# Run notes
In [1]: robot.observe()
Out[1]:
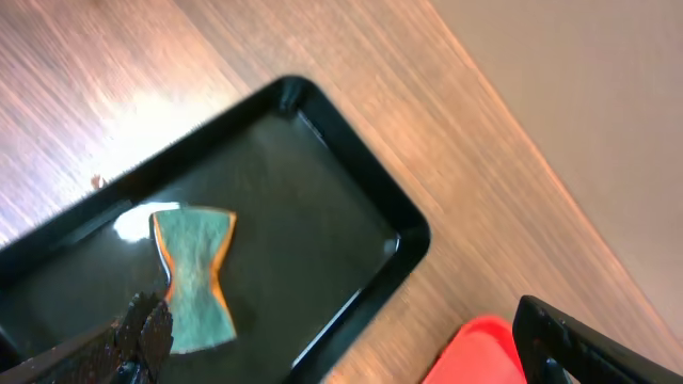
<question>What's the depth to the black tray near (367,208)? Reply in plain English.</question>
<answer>It's about 31.9 cm away.</answer>
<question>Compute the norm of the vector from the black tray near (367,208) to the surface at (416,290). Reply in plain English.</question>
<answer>My estimate is 9.0 cm.</answer>
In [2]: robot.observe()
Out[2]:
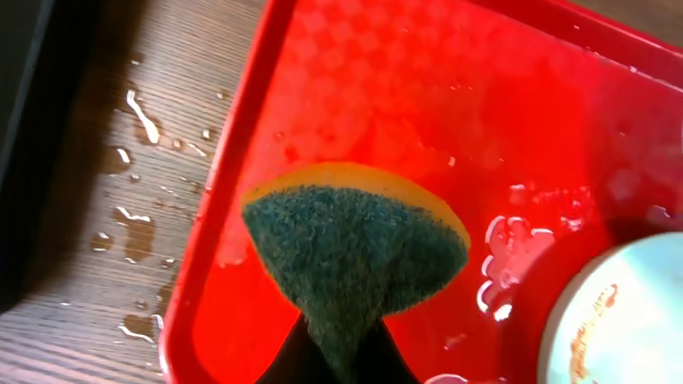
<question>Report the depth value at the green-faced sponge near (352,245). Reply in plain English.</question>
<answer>That's 7.2 cm.</answer>
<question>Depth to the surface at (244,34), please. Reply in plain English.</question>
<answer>Approximately 20.4 cm.</answer>
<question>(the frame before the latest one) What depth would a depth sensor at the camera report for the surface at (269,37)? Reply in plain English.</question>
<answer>Looks like 32.7 cm.</answer>
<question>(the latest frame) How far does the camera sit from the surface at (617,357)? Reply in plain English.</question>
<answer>It's about 23.7 cm away.</answer>
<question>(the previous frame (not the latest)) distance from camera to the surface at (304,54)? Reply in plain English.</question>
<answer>Close to 33.7 cm.</answer>
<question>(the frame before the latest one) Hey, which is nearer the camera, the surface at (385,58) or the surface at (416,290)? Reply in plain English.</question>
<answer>The surface at (416,290) is closer to the camera.</answer>
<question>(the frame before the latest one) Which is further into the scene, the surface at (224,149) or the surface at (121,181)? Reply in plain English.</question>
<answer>Looks like the surface at (224,149).</answer>
